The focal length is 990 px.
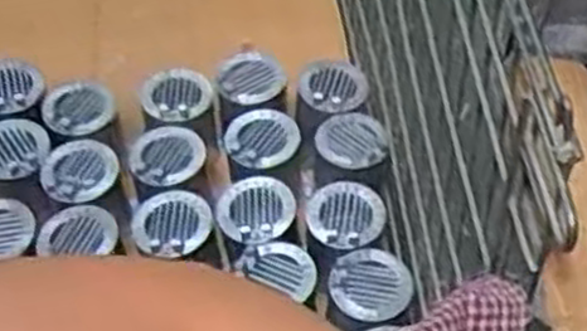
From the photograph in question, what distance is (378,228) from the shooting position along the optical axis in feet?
3.52

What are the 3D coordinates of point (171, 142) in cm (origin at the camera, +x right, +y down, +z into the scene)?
(-14.0, -2.6, 114.9)

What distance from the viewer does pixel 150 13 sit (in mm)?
1463

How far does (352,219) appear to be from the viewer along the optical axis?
1087 mm

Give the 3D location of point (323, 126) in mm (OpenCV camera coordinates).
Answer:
(36, -47, 1175)

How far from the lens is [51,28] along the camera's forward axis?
1.51 meters

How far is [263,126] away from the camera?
46.18 inches

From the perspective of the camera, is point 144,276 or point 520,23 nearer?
point 144,276

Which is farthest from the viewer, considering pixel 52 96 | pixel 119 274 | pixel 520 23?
pixel 52 96

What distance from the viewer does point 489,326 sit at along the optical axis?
518mm

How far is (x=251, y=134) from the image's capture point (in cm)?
116.5

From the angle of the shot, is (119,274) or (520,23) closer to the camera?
(119,274)

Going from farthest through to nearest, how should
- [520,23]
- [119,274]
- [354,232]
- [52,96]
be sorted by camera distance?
[52,96] → [354,232] → [520,23] → [119,274]

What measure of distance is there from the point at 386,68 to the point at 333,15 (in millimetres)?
307

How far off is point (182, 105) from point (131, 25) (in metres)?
0.32

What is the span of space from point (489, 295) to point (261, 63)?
0.75 meters

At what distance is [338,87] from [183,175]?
0.22 m

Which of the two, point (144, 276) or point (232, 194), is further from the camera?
point (232, 194)

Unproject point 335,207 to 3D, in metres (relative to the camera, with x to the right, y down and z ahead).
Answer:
(0.047, 0.046, 1.095)

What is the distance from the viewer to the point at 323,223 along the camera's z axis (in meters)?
1.08

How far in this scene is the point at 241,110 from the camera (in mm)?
1183

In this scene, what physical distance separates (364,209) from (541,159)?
536 mm

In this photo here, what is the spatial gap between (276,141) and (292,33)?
0.34 metres
